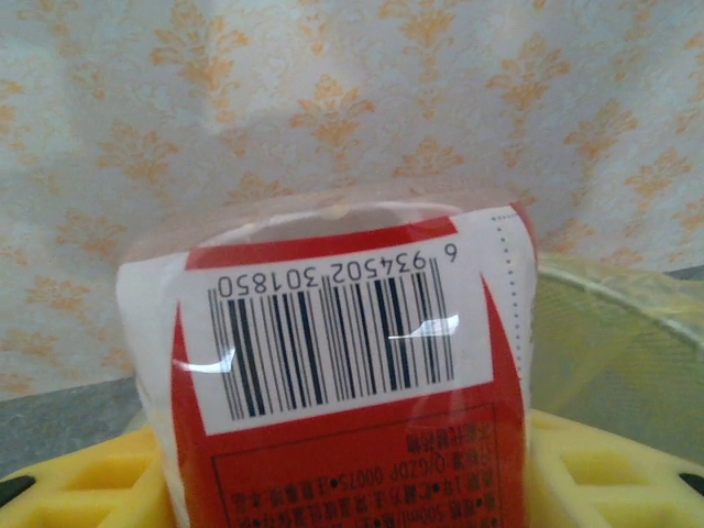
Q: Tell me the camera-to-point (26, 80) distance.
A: 26.2 cm
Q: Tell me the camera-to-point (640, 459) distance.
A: 6.6 cm
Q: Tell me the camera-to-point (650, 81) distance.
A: 32.1 cm
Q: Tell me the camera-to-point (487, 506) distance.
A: 6.4 cm
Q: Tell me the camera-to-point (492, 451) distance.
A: 6.3 cm
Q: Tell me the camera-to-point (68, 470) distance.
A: 6.8 cm
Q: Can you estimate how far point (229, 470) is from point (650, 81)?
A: 39.4 cm
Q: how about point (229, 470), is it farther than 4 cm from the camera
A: yes
